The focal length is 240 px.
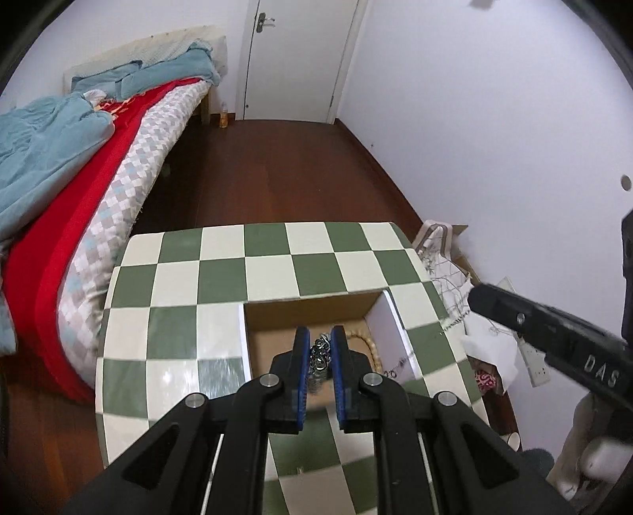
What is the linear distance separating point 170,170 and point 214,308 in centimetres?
132.6

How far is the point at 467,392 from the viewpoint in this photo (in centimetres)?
30.0

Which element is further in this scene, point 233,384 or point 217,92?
point 217,92

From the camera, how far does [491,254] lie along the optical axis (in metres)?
0.785

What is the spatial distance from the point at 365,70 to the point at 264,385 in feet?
6.902

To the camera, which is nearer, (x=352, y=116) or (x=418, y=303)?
(x=418, y=303)

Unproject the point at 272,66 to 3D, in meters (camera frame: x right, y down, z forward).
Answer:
(-0.380, -1.671, 1.470)

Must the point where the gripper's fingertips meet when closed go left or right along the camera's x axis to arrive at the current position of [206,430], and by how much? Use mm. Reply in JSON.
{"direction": "left", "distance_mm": 34}

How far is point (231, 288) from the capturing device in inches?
13.37

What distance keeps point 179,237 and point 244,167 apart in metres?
1.119

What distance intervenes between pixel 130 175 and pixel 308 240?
499 mm

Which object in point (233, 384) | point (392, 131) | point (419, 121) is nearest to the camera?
point (233, 384)

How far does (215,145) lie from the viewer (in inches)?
57.09

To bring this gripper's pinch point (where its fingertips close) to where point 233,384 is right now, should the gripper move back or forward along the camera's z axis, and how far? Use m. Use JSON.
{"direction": "forward", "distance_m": 0.129}

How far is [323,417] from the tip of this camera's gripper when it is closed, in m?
0.192

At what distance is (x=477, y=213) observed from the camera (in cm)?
83.5

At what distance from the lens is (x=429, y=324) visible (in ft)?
1.209

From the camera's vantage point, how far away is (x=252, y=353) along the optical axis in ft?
0.941

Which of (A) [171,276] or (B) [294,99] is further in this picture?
(B) [294,99]

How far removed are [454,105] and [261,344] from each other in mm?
1213

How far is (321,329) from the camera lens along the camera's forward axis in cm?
32.8

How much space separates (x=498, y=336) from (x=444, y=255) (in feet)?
1.281

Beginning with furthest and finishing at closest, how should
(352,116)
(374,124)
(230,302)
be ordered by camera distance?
1. (352,116)
2. (374,124)
3. (230,302)

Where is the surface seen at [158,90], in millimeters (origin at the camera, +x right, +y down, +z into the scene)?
(-918, -1018, 875)

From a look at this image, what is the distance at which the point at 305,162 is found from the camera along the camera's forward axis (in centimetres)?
148.3

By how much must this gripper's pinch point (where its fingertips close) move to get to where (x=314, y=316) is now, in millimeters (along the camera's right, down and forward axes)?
(-5, 27, 181)

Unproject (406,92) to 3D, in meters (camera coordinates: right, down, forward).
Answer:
(0.519, -1.033, 1.084)
